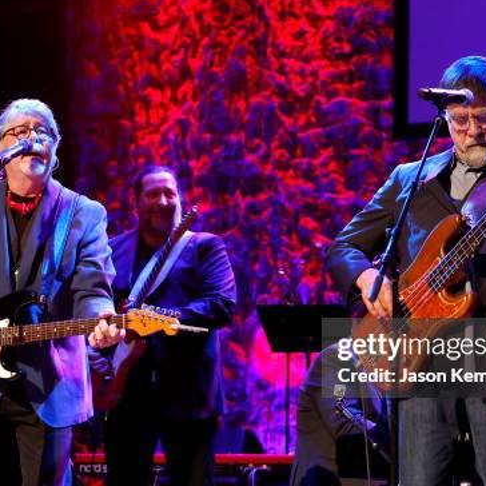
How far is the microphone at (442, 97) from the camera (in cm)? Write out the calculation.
Edges: (418, 96), (474, 98)
Real span across the view ≈ 19.6 cm
Apparent span = √((474 − 418)² + (98 − 96)²) = 56 px
Focal length ≈ 1060 px
Distance from the camera = focal length × real span ÷ apparent span = 1060 × 19.6 ÷ 56 = 371.0 cm
